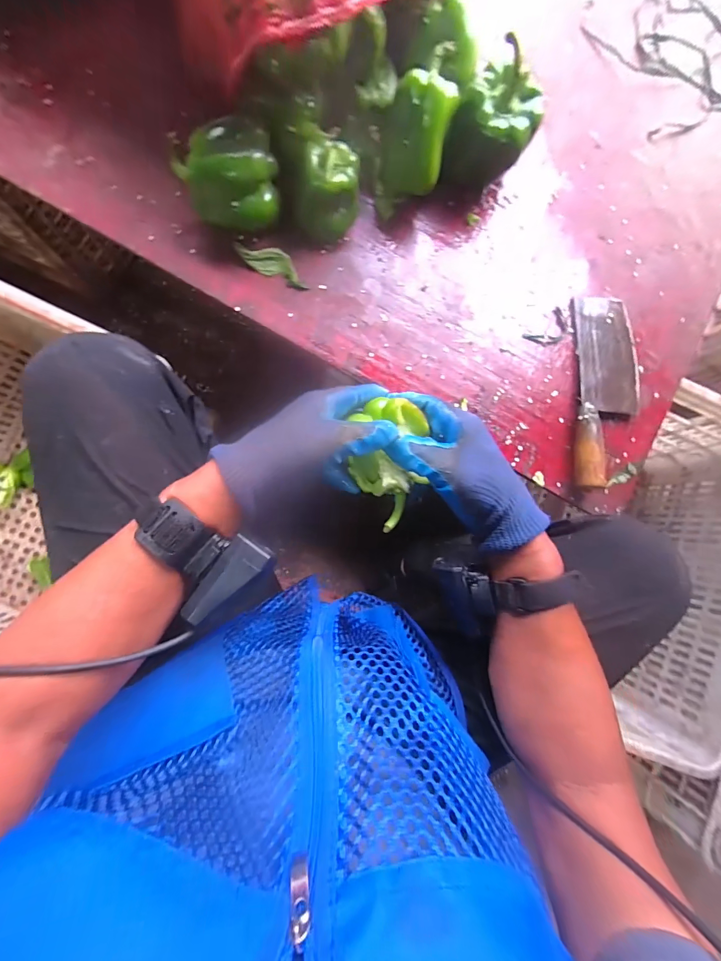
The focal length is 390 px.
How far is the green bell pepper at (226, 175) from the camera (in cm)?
41.5
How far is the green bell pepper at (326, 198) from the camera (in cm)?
42.8
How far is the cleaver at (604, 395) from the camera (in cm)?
47.2
